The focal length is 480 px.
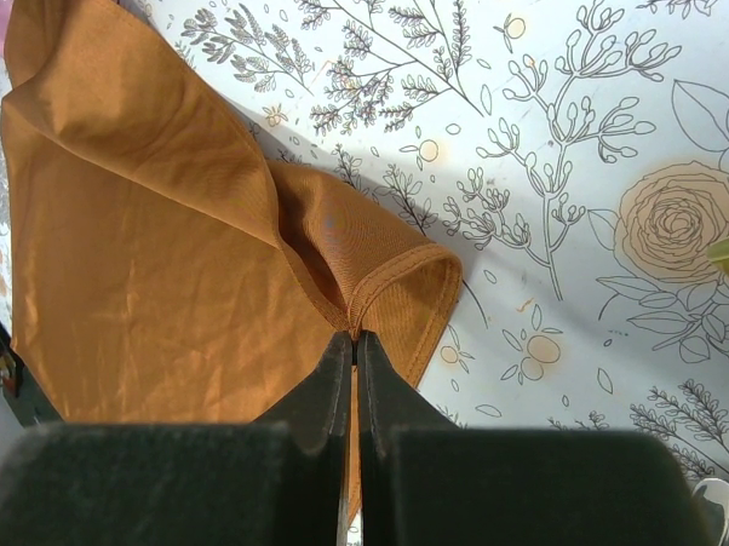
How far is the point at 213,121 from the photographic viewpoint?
0.896 feet

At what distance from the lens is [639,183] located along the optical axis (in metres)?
0.158

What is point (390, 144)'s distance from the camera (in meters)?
0.213

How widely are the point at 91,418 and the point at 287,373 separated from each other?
12.28 inches

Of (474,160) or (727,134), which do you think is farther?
(474,160)

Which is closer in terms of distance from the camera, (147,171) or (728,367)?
(728,367)

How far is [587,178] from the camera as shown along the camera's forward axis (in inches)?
6.59

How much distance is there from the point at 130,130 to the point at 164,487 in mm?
327

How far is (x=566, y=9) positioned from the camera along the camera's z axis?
16.3cm

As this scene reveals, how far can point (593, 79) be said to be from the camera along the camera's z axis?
0.529ft

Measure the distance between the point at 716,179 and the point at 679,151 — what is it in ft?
0.044

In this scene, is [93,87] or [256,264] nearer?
[256,264]

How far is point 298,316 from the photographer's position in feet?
0.876

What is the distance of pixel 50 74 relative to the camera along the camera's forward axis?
352 mm

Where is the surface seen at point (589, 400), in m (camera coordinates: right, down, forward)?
(0.086, 0.049, 0.180)

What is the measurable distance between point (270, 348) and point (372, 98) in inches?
6.10

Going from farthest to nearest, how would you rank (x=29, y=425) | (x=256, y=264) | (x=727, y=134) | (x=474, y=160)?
(x=29, y=425) > (x=256, y=264) > (x=474, y=160) > (x=727, y=134)

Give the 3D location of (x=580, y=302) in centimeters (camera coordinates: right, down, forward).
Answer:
(8.0, 1.1, 17.6)

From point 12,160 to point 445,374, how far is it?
0.478m

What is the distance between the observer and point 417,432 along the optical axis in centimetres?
3.4

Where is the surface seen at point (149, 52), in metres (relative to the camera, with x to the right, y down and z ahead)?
(-0.133, -0.137, 0.294)

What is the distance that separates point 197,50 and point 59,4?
0.488ft

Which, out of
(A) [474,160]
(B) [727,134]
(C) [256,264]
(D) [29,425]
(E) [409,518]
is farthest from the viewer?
(D) [29,425]
